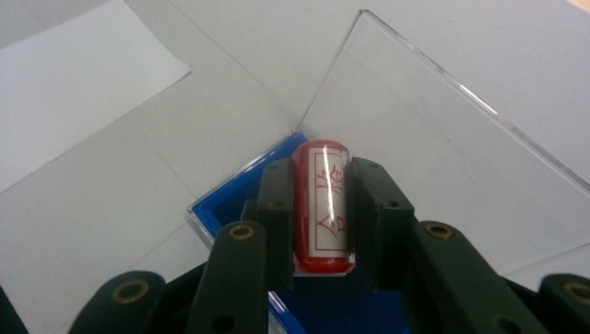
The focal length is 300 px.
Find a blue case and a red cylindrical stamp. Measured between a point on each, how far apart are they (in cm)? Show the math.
Blue case: pixel (230, 209), depth ≈ 17.6 cm
Red cylindrical stamp: pixel (323, 209), depth ≈ 8.8 cm
Difference across the image ≈ 4.7 cm
Depth difference = 17.6 − 8.8 = 8.8 cm
Straight-line distance = √(difference across the image² + depth difference²) = √(4.7² + 8.8²) = 10.0 cm
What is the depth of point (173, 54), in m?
0.237
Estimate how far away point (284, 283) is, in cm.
7.6
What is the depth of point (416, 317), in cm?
6.6
